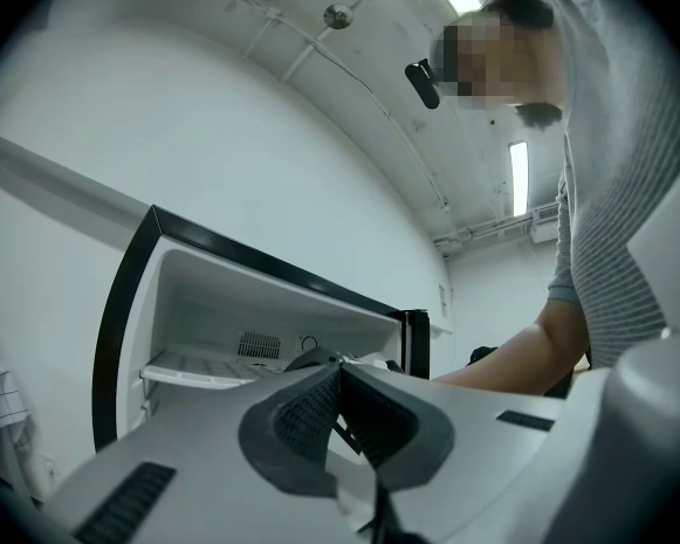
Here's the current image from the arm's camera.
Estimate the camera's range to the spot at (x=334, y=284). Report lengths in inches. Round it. 9 inches
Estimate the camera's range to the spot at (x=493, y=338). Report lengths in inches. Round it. 94 inches
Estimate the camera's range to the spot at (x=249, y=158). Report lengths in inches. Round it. 31 inches
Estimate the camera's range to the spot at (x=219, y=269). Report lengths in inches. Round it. 6 inches
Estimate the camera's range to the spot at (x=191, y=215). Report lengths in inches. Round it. 22 inches
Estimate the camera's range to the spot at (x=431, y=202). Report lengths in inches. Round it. 93 inches
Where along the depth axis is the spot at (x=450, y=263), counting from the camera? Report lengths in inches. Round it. 137 inches
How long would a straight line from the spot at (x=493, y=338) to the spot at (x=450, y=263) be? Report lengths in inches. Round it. 68 inches
